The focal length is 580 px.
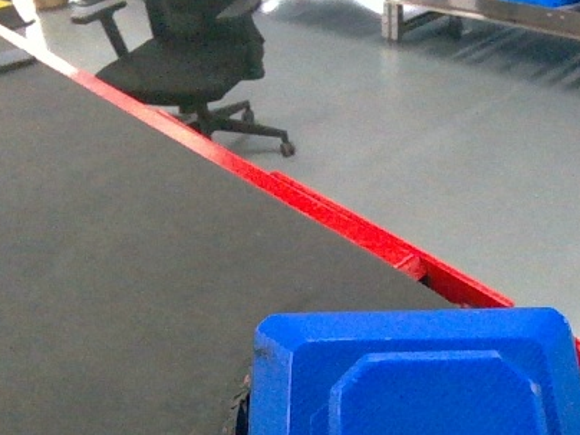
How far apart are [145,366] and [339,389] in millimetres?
426

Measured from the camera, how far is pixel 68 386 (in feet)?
1.51

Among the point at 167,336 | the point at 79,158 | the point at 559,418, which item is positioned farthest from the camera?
the point at 79,158

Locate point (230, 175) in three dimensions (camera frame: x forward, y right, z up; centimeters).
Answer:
(70.7, -7.0, 4.9)

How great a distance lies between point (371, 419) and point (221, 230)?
55.1 cm

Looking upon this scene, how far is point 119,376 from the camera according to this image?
463mm

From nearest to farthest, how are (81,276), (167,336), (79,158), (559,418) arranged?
(559,418) < (167,336) < (81,276) < (79,158)

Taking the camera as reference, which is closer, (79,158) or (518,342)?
(518,342)

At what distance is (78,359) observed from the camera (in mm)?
486

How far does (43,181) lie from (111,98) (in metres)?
0.24

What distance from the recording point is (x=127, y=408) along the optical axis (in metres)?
0.44

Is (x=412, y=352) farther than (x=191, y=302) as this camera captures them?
No

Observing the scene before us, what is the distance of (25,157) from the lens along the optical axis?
0.81 m

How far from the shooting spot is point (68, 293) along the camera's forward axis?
0.56m

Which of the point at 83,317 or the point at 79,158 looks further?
the point at 79,158

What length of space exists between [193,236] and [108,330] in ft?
0.46

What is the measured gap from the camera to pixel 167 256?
590mm

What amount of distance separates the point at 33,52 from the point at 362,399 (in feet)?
3.97

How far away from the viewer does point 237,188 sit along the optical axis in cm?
68.2

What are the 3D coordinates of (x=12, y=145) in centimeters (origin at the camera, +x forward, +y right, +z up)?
(84.1, -37.8, 9.7)

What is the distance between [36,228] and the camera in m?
0.66

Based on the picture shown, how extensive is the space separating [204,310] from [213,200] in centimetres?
18.2

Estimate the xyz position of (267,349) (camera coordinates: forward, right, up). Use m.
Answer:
(0.077, -0.003, -0.018)
